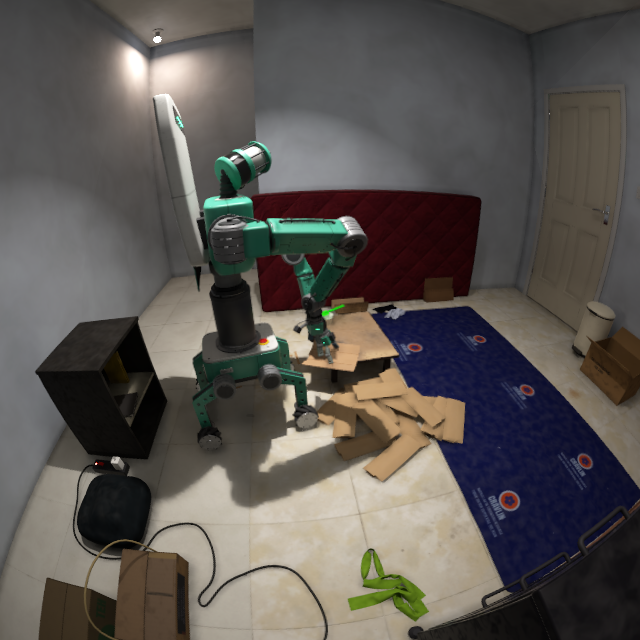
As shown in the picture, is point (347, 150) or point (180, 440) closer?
point (180, 440)

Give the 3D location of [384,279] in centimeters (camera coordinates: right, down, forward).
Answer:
(50.7, -31.8, 232.9)

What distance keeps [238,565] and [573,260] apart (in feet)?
9.73

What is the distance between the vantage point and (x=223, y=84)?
2270 millimetres

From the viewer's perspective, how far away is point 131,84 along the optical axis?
1.77 meters

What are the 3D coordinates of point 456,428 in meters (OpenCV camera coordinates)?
(0.624, 0.496, 1.229)

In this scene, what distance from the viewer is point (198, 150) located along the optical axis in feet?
8.44

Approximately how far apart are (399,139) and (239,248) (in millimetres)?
1878

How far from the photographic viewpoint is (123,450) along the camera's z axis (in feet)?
3.51

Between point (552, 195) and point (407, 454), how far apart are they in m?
2.52

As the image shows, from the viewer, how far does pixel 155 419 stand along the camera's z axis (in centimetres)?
128.8

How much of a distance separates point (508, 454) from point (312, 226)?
1241mm

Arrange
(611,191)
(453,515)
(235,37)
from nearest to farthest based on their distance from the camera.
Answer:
(453,515), (611,191), (235,37)

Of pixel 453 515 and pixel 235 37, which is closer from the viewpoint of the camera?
pixel 453 515

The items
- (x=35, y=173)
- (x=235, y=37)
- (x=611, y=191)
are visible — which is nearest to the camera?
(x=35, y=173)

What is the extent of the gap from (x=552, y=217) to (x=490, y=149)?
82.0cm

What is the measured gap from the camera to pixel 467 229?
2.21m

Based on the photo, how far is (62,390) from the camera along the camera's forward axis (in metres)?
0.88

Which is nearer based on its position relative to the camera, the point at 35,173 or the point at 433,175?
the point at 35,173

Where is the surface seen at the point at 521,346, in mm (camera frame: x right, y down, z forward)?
(1417, 186, 1799)

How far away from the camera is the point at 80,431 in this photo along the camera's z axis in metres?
1.00

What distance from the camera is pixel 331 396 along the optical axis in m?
1.50

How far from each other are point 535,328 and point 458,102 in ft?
6.33
